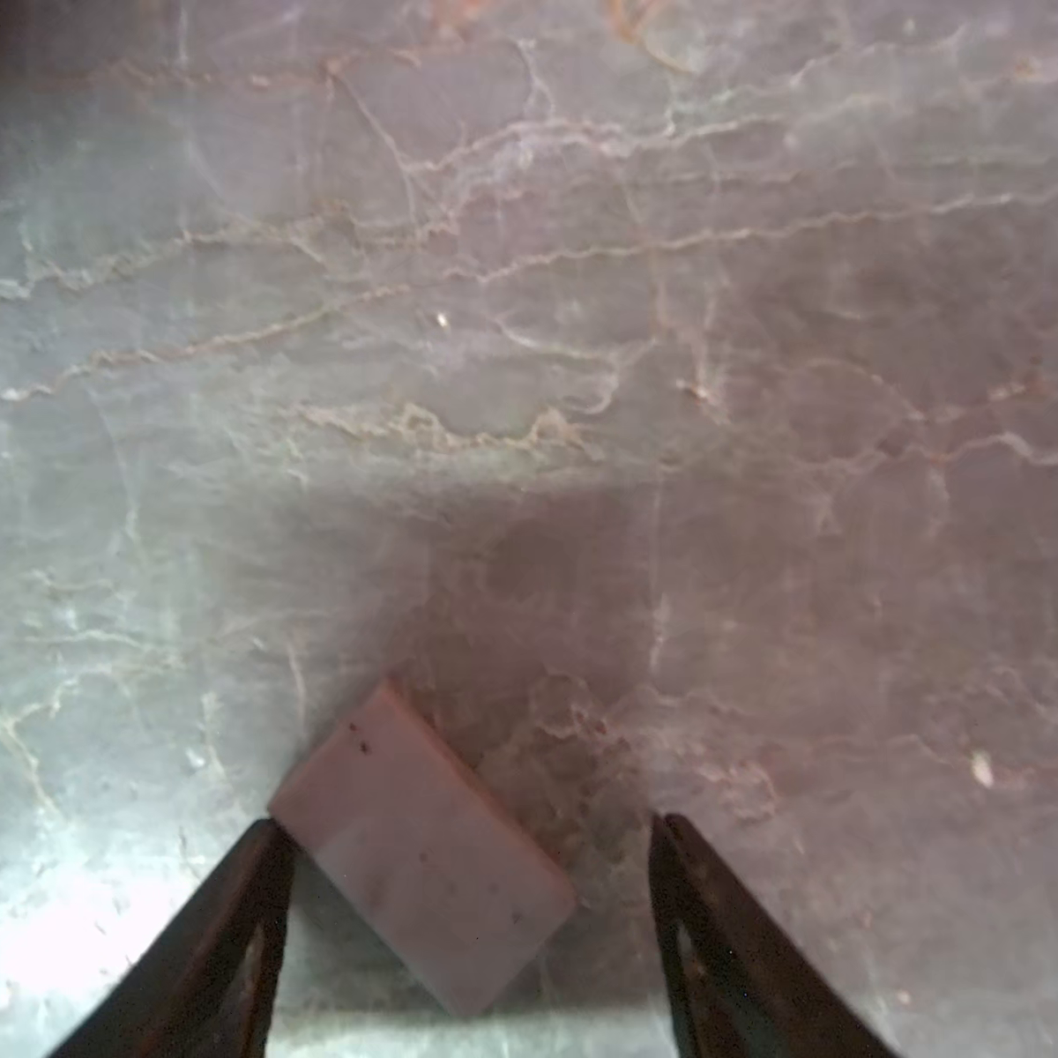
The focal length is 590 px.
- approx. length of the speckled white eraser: 0.04 m.
